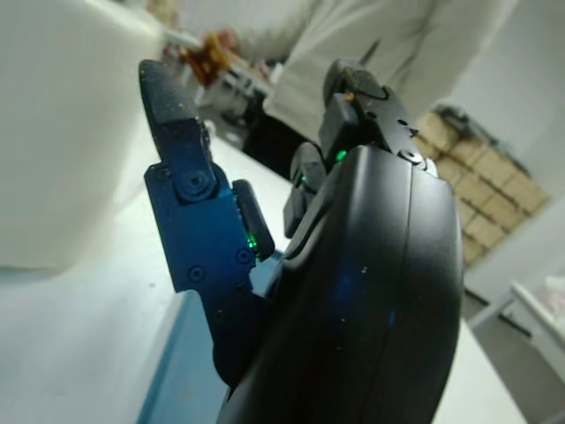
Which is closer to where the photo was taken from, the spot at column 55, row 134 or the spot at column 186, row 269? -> the spot at column 186, row 269
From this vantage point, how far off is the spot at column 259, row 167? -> ~56.1 cm
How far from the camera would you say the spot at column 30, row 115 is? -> ~11.0 cm
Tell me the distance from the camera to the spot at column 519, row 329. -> ~313.5 cm
